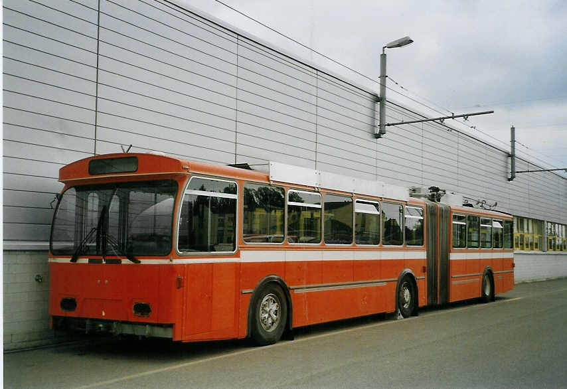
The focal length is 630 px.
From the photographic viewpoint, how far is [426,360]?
8.68 m

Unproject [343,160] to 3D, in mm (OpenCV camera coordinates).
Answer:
(1871, -1065, 19531)

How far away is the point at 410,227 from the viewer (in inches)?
594

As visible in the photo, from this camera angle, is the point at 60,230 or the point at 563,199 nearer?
the point at 60,230

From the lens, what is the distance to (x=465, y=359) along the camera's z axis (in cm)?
877

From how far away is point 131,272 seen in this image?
8.60 meters

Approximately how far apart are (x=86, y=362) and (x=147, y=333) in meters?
0.97

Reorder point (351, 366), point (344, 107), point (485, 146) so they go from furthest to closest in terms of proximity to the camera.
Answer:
point (485, 146) > point (344, 107) > point (351, 366)

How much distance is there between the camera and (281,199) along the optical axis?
10586 millimetres

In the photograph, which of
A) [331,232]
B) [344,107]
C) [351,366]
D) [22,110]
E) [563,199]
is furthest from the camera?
[563,199]

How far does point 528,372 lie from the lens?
7.89m

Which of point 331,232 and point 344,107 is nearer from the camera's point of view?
point 331,232

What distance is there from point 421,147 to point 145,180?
700 inches

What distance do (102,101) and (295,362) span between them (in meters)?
6.10

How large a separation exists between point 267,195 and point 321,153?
27.5 ft

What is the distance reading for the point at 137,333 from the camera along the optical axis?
27.9ft

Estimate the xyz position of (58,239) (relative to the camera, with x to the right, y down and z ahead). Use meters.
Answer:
(-3.38, 0.67, 9.42)

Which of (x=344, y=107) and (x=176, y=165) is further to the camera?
(x=344, y=107)

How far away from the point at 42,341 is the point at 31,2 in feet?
17.9

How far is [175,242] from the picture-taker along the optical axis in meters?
8.45

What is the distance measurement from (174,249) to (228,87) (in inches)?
283

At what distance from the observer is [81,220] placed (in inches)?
365

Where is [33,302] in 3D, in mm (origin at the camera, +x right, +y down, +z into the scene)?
(-3954, 1706, 9922)
